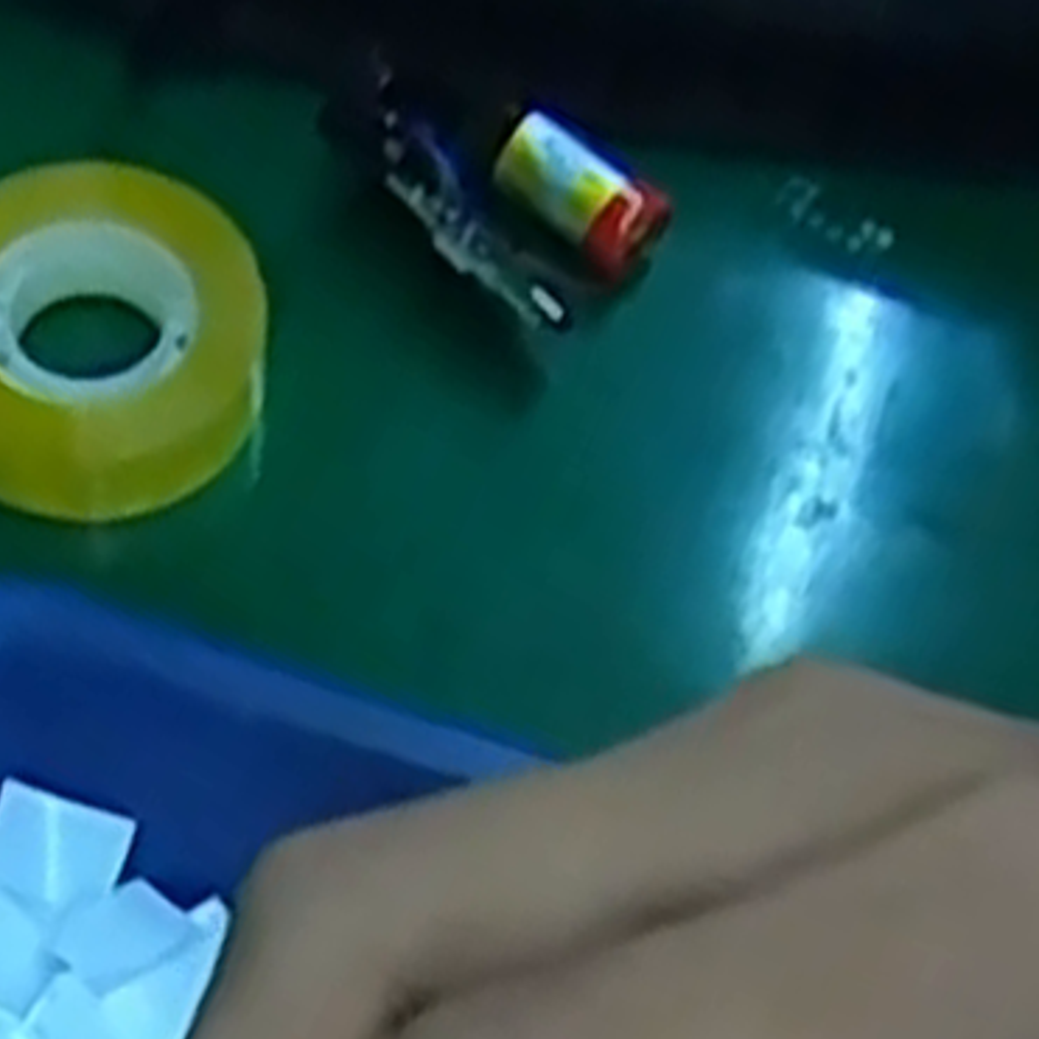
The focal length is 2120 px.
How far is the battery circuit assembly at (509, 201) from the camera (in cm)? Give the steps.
Endpoints: (342, 68), (637, 279)
Real span: about 6.2 cm
Span in the image = sqrt((637 - 342)^2 + (279 - 68)^2) = 363 px
Depth = focal length * real span / span in the image = 2120 * 6.2 / 363 = 36.2 cm
